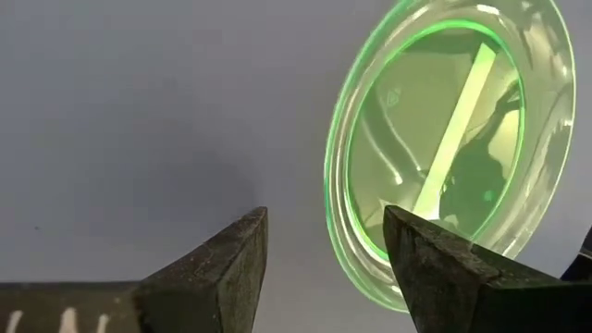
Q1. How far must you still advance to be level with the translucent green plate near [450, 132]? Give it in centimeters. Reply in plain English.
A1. The approach-axis offset between the TCP and the translucent green plate near [450, 132] is 4.3 cm.

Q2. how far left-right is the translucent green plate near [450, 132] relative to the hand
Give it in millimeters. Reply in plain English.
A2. Centering the tool tip on the translucent green plate near [450, 132] calls for a sideways translation of 62 mm to the right.

